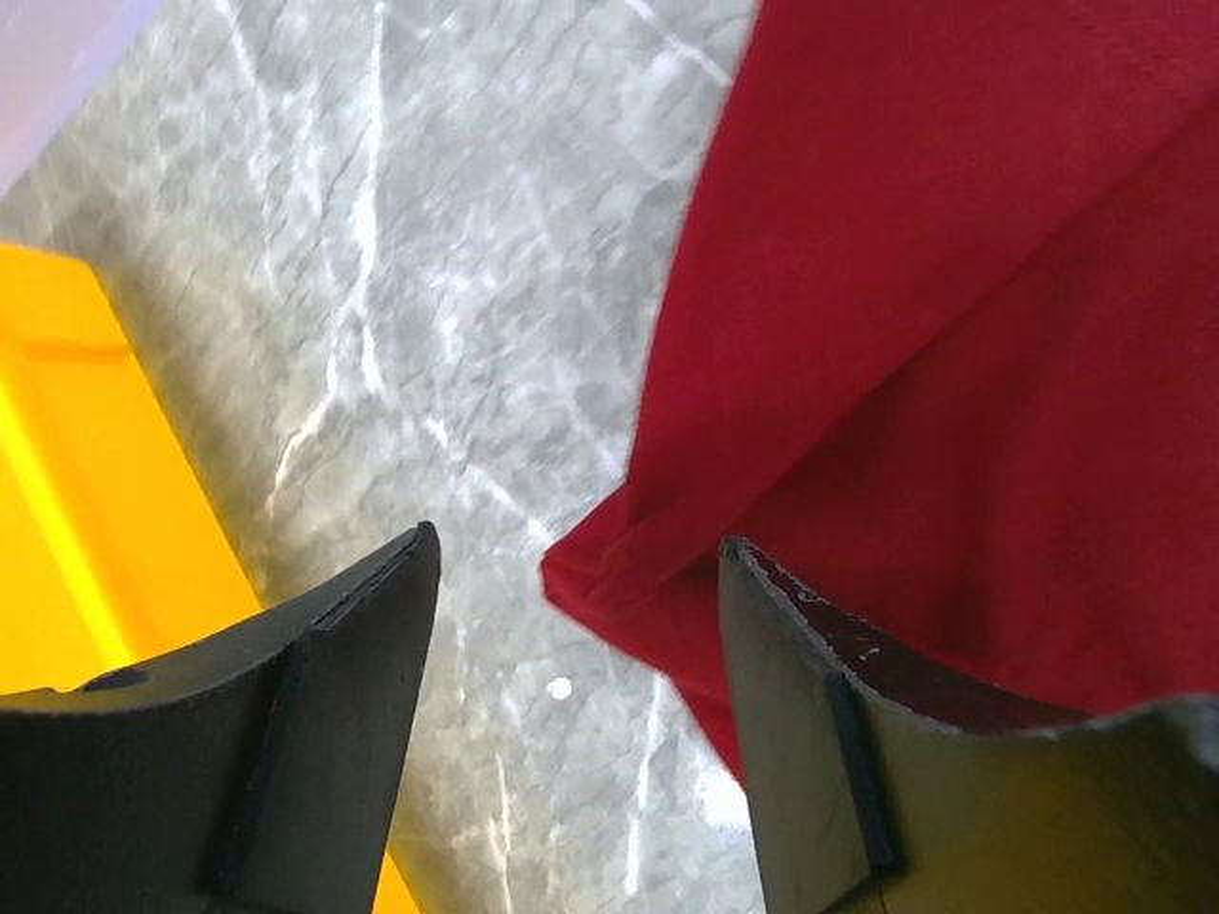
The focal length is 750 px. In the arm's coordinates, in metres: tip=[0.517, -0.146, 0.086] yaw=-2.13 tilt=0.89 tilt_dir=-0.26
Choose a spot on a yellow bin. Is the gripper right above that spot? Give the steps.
Yellow bin: at (99, 486)
Going straight down, the gripper lands at: (632, 528)
Offset right in the image ~ -0.164 m
Offset up in the image ~ 0.006 m
Image right, in the arm's axes = (cos(yaw), sin(yaw)) = (cos(-2.13), sin(-2.13)) = (-0.531, -0.848)
Image up, in the arm's axes = (-sin(yaw), cos(yaw)) = (0.848, -0.531)
Move = offset right * image right + offset up * image up = -0.164 * (-0.531, -0.848) + 0.006 * (0.848, -0.531) = (0.092, 0.136) m
Target = tip + move = (0.517, -0.146) + (0.092, 0.136) = (0.609, -0.010) m
Length of the move = sqrt(0.092**2 + 0.136**2) = 0.164 m
Lined up (within 0.02 m)? 0.164 >= 0.02, so no
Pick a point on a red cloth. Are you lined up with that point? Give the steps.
Red cloth: at (934, 370)
Going straight down, the gripper lands at: (632, 528)
Offset right in the image ~ 0.068 m
Offset up in the image ~ 0.038 m
Image right, in the arm's axes = (cos(yaw), sin(yaw)) = (cos(-2.13), sin(-2.13)) = (-0.531, -0.848)
Image up, in the arm's axes = (-sin(yaw), cos(yaw)) = (0.848, -0.531)
Move = offset right * image right + offset up * image up = 0.068 * (-0.531, -0.848) + 0.038 * (0.848, -0.531) = (-0.004, -0.078) m
Target = tip + move = (0.517, -0.146) + (-0.004, -0.078) = (0.513, -0.224) m
Length of the move = sqrt((-0.004)**2 + (-0.078)**2) = 0.078 m
Lined up (within 0.02 m)? 0.078 >= 0.02, so no
